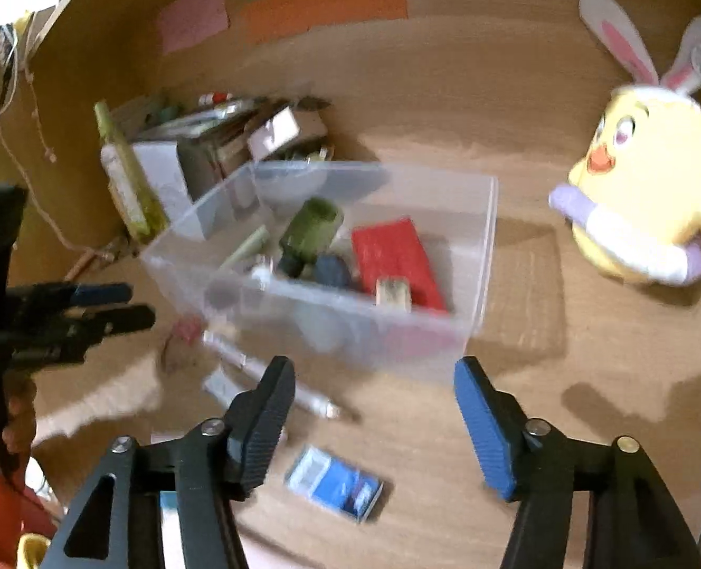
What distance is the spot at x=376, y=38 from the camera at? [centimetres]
28.3
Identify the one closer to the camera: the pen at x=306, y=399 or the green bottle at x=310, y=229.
pen
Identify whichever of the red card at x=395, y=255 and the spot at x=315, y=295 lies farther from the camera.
red card at x=395, y=255
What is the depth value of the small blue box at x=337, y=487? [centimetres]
15.4
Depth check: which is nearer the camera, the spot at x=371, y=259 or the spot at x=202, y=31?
spot at x=371, y=259
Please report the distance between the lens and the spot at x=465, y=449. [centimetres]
16.4
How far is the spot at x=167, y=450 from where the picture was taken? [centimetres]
6.8
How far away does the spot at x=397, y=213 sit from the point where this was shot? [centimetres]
29.9
